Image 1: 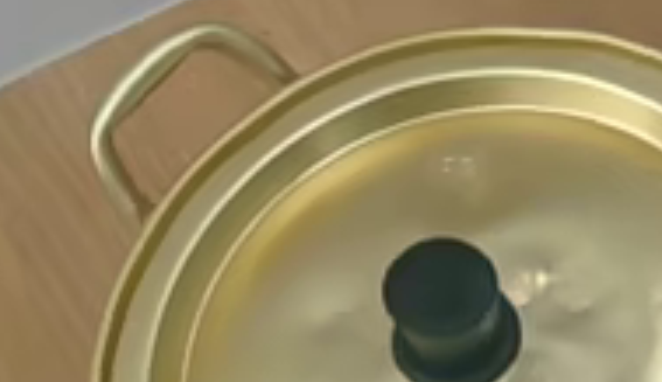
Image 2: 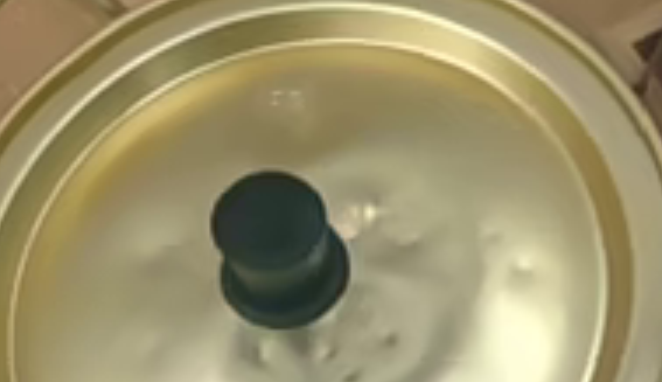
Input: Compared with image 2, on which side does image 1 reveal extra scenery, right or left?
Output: left
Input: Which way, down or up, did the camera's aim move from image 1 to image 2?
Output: down
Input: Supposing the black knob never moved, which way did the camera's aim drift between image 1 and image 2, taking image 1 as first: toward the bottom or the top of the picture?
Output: the bottom
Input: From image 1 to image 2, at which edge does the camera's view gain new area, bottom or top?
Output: bottom
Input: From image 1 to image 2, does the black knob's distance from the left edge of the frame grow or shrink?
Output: shrink
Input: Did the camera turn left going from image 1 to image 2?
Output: no
